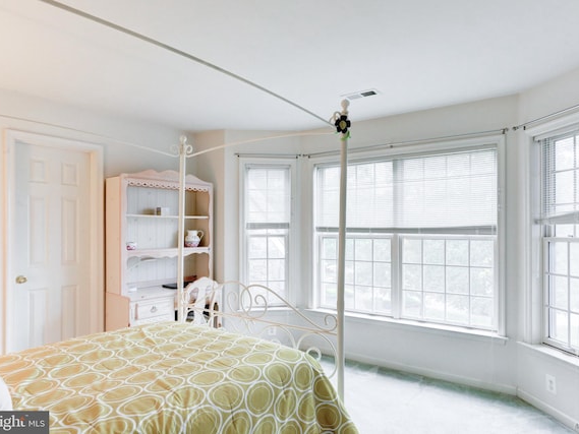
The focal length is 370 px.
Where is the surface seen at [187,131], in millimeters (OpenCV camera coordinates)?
(-1149, -969, 4268)

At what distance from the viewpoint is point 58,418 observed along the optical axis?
120cm

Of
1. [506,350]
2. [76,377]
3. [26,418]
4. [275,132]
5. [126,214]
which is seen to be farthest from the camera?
[275,132]

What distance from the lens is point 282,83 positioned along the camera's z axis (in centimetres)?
277

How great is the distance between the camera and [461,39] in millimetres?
2060

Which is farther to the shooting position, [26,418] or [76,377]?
[76,377]

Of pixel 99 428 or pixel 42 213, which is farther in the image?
pixel 42 213

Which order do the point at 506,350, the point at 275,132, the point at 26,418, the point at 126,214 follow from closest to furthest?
the point at 26,418 < the point at 506,350 < the point at 126,214 < the point at 275,132

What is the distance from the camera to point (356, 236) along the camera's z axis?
12.5ft

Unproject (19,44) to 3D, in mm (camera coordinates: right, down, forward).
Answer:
(-1567, -1007, 2233)

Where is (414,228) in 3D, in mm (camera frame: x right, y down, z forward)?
(1170, 104, 3434)

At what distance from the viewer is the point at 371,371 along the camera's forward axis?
3.40 metres

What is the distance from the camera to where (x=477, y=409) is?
105 inches

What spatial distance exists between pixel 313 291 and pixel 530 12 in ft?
9.88

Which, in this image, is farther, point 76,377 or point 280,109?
point 280,109

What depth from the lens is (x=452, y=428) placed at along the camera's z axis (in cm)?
241

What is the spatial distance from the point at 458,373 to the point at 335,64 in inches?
106

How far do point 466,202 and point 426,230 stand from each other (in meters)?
0.42

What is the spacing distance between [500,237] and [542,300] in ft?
1.83

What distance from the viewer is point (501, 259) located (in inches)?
117

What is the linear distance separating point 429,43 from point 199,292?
2.86 m

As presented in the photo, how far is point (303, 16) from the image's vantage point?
6.17 feet

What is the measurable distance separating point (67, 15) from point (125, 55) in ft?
1.48
